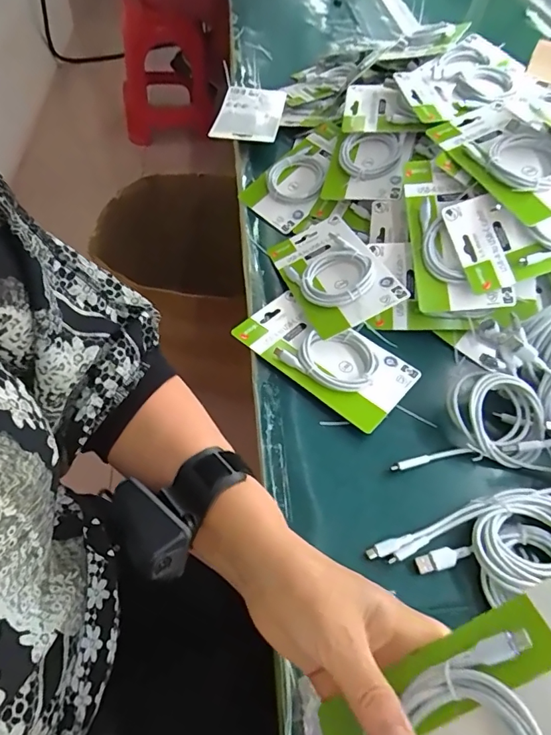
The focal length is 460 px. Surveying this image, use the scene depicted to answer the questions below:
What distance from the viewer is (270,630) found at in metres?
0.265

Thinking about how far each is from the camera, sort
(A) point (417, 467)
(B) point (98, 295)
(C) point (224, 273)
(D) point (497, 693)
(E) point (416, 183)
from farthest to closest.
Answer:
1. (C) point (224, 273)
2. (E) point (416, 183)
3. (A) point (417, 467)
4. (B) point (98, 295)
5. (D) point (497, 693)

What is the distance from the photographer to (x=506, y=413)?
1.458 feet

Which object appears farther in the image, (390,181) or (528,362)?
(390,181)

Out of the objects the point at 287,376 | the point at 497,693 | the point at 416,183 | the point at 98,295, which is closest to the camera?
the point at 497,693

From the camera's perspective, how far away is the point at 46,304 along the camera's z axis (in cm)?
27.5

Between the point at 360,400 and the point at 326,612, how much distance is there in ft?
0.763

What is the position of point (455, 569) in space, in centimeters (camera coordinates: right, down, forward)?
(14.3, 16.1, 36.5)

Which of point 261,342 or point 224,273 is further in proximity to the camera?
point 224,273

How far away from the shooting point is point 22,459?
0.217 m

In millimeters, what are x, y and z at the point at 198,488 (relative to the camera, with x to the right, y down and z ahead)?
(-50, 79, 299)

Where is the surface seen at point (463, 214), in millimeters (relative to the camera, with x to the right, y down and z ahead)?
(197, -161, 481)

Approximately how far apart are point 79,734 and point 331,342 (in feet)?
1.280

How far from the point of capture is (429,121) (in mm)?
557

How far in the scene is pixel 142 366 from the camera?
345mm

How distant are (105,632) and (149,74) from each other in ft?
7.522

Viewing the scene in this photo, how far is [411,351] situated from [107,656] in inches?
15.77

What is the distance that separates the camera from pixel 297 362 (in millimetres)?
463

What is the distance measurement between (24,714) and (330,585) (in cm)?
18.0

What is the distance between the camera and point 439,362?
0.490 m

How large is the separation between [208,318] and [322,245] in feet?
1.502

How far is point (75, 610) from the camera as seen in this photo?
316mm
